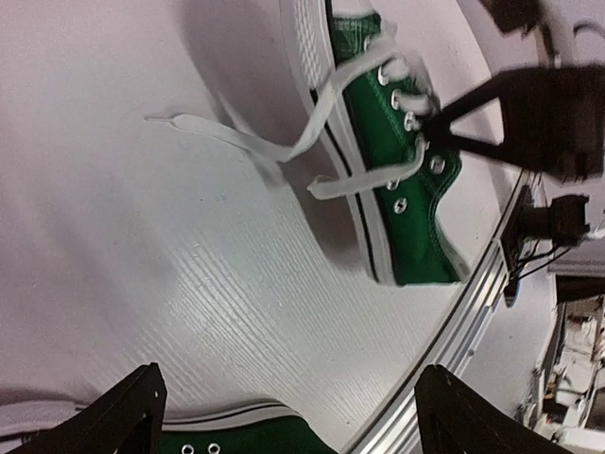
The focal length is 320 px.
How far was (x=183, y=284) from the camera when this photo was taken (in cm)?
20.2

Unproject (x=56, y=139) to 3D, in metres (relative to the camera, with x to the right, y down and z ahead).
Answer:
(-0.148, -0.050, 0.158)

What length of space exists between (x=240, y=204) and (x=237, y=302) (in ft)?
0.228

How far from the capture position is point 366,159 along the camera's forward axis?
19.8 cm

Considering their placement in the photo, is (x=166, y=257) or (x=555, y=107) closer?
(x=555, y=107)

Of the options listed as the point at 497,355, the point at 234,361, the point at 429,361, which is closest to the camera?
the point at 234,361

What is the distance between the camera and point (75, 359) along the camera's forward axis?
0.158m

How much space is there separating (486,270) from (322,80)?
399 mm

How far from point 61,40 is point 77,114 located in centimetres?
5.9

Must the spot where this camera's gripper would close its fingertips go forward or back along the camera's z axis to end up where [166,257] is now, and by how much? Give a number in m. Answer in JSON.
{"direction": "forward", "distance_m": 0.103}

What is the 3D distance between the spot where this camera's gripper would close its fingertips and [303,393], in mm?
185

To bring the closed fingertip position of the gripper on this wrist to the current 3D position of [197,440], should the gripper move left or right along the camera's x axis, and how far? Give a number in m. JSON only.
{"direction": "left", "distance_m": 0.063}

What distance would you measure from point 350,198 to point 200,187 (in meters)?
0.103

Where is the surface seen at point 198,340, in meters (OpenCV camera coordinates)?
(-0.066, 0.082, 0.205)

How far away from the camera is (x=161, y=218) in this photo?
19.5cm

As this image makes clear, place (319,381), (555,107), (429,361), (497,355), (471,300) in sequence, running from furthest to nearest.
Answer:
(497,355) > (471,300) > (429,361) > (319,381) > (555,107)

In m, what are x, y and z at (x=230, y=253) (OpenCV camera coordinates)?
(-0.045, 0.023, 0.221)

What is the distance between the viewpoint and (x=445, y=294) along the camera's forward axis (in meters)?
0.372

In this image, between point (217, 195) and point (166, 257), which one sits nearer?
point (166, 257)

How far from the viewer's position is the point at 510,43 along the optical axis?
1.520 feet

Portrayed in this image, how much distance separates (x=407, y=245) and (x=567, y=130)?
0.434 feet

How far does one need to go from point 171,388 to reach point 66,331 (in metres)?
0.081

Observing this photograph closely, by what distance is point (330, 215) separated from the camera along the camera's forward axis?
0.889 ft

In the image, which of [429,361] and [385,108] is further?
[429,361]

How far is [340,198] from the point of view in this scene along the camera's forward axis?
0.913 feet

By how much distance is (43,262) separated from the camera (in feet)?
0.500

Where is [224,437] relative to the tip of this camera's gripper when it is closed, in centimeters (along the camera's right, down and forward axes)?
(-4.7, 9.3, 8.5)
